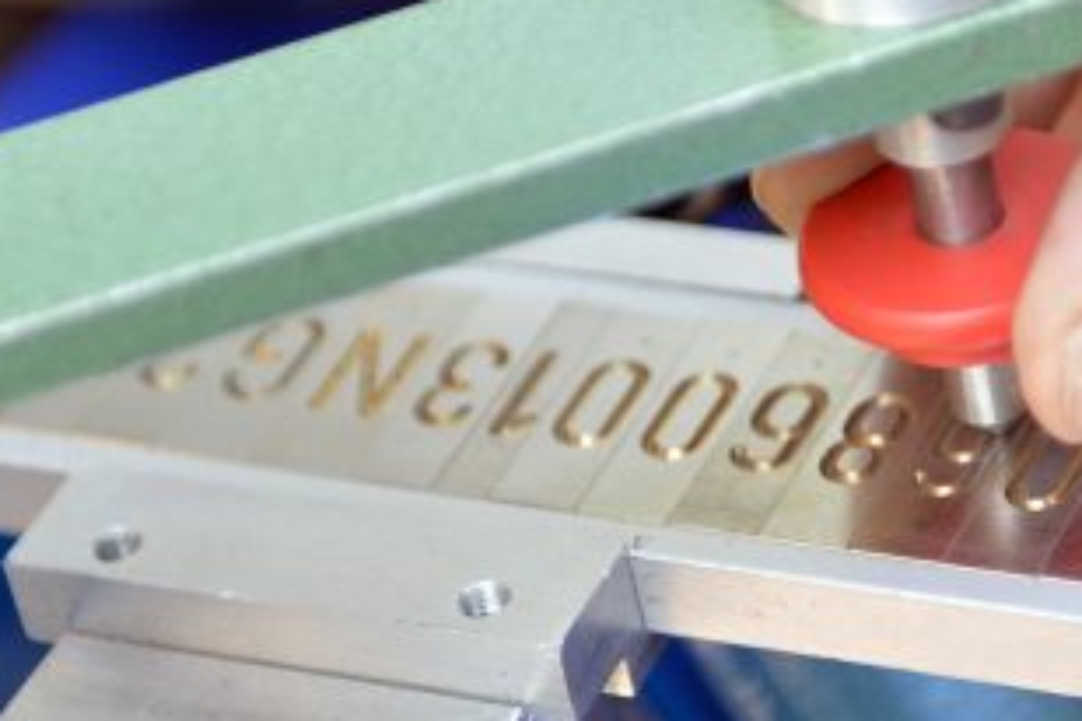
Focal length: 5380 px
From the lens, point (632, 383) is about 571 mm away.
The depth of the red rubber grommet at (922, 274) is 527 mm.
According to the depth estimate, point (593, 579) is 537 mm from the camera.
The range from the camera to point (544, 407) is 571 mm.
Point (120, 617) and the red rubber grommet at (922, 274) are 93 mm apart.
